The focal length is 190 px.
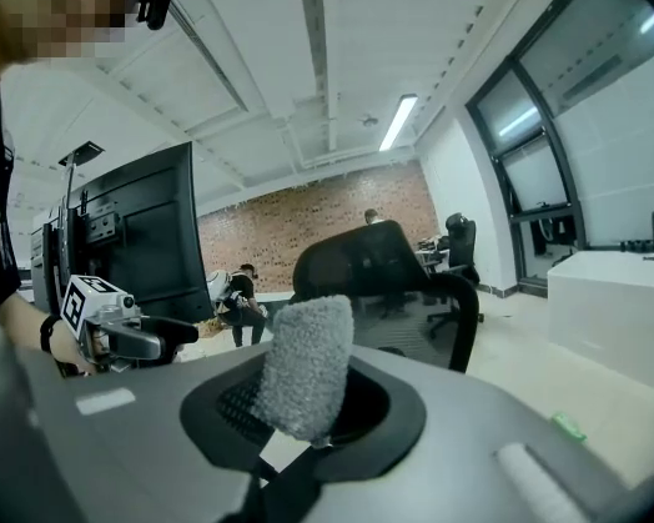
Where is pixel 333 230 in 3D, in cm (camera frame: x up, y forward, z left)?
(56.7, 339.2, -12.9)

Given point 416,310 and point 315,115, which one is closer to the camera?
point 416,310

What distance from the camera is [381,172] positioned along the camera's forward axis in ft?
10.964

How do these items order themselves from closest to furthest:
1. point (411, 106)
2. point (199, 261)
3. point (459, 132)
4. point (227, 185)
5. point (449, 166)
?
point (199, 261) < point (411, 106) < point (459, 132) < point (449, 166) < point (227, 185)

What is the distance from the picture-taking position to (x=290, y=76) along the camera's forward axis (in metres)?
1.123

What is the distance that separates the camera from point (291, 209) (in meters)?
3.369

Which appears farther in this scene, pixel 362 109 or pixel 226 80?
pixel 362 109

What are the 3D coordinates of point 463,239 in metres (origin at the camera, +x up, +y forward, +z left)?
(0.212, 1.748, -1.434)

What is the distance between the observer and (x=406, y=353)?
410 millimetres

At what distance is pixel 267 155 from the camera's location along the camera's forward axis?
2717 millimetres

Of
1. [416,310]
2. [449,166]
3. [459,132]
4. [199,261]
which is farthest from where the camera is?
[449,166]

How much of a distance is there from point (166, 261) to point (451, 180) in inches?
141.16

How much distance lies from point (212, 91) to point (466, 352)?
2.485 m

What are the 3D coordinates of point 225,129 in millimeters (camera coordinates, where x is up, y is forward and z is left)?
(1659, 1833, 1263)

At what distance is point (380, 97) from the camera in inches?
78.48

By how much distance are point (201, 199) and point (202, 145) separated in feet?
5.522

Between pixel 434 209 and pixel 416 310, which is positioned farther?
pixel 434 209

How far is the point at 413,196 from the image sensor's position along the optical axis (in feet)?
10.981

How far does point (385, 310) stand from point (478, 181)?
2.780 m

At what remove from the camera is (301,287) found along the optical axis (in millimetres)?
536

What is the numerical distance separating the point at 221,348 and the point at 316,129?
3712 mm

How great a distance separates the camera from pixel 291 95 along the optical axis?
134.0 cm

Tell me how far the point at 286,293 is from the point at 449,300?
3.098 m
